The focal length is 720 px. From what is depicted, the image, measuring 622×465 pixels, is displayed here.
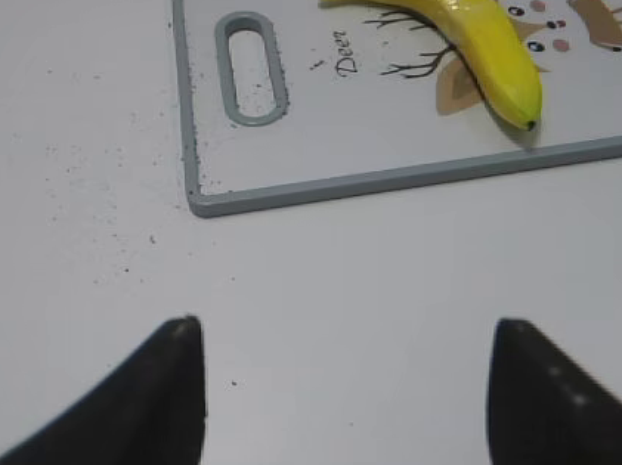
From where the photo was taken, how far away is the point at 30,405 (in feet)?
1.173

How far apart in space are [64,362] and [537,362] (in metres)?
0.312

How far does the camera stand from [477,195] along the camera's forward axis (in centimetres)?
41.3

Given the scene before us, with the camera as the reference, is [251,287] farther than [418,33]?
No

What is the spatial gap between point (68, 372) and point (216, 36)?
24.7 cm

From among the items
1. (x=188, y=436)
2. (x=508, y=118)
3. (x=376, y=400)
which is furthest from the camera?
(x=508, y=118)

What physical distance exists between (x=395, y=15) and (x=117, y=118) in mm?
202

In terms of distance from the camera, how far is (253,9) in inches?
20.13

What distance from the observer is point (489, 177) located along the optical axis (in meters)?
0.420

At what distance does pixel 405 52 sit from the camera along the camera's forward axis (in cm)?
47.6

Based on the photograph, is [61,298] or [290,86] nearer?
[61,298]

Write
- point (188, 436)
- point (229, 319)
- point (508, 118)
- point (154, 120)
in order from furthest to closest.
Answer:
point (154, 120), point (508, 118), point (229, 319), point (188, 436)

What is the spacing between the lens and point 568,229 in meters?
0.395

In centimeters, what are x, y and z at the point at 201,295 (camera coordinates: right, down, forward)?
(-5.7, 3.3, 38.5)

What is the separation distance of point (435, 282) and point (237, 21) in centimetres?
24.3

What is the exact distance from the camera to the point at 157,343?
0.108m

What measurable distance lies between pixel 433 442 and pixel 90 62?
1.097 ft

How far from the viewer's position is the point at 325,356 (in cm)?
36.1

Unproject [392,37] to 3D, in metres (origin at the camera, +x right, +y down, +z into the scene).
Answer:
(0.055, -0.133, 0.486)

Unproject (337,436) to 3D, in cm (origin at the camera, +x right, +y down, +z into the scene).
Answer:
(1.2, 9.3, 33.9)

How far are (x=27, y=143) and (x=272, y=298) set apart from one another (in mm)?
194

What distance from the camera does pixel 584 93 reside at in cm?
44.5
